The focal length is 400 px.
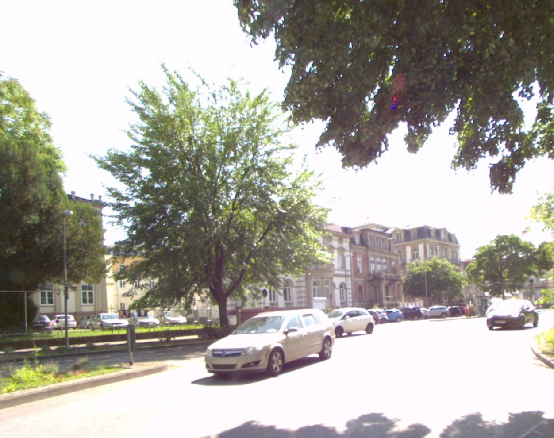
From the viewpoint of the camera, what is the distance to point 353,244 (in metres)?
56.4

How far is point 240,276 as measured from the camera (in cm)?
2727

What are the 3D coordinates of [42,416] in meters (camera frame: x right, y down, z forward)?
(-3.97, 3.39, 7.00)

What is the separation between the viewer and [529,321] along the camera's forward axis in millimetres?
18379

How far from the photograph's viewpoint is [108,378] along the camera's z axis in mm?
9836

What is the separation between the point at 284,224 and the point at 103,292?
1240 inches

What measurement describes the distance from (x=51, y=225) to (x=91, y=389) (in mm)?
20789

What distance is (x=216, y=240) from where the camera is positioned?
80.9 ft

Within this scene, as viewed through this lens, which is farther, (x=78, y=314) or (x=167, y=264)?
(x=78, y=314)

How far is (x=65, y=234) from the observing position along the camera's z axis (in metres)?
25.9

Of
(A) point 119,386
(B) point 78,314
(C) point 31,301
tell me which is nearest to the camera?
(A) point 119,386

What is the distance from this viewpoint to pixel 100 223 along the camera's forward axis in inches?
1177

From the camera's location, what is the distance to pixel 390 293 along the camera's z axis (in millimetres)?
58284

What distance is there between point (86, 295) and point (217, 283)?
34742 mm

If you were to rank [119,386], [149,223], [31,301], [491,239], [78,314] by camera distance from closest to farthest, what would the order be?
1. [119,386]
2. [149,223]
3. [31,301]
4. [78,314]
5. [491,239]

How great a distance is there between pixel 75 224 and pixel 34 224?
269 centimetres

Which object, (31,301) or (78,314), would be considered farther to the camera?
(78,314)

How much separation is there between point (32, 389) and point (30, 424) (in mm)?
2375

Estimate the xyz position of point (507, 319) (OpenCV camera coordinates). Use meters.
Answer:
(11.64, 4.84, 18.24)

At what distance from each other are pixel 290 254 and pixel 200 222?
5474 millimetres

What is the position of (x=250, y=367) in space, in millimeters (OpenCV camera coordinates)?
(-542, 3177, 8350)

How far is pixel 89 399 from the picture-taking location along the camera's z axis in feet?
27.1

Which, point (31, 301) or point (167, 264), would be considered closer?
point (167, 264)
